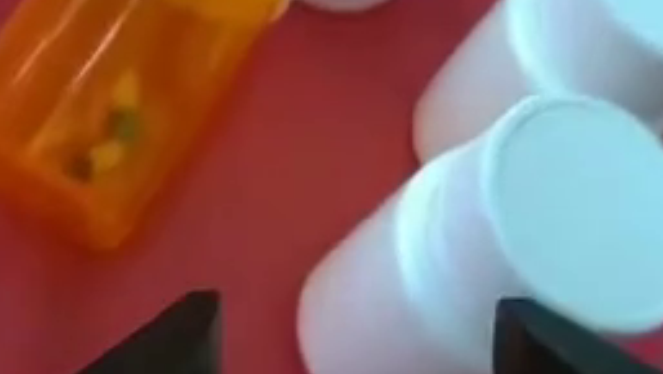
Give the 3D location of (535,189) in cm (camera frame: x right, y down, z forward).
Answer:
(2.8, 0.0, 11.8)

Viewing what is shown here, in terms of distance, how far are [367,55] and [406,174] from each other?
1.22 inches

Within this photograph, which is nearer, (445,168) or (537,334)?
(537,334)

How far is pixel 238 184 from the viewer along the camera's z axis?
0.596 feet

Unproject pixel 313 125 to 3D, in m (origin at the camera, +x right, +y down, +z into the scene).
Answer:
(-0.004, -0.014, 0.192)

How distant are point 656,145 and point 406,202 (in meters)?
0.04

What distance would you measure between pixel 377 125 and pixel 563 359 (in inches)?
4.52

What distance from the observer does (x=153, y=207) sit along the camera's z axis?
175mm

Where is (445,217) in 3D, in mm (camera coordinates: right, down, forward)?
(16, 4, 119)

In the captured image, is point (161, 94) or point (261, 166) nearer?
point (161, 94)

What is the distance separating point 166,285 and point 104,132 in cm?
3.8

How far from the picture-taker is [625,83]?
0.444 feet

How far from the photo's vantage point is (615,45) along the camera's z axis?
13.3cm

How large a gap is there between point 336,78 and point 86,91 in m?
0.07

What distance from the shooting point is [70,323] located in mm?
162

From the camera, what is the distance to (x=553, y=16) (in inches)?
5.52

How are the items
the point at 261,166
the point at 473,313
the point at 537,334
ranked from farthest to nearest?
the point at 261,166
the point at 473,313
the point at 537,334

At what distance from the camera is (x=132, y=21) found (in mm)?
152

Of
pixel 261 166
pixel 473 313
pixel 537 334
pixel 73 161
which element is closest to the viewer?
pixel 537 334

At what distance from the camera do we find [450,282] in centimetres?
11.8

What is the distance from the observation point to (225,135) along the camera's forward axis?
0.18 m

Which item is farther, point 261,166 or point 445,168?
point 261,166
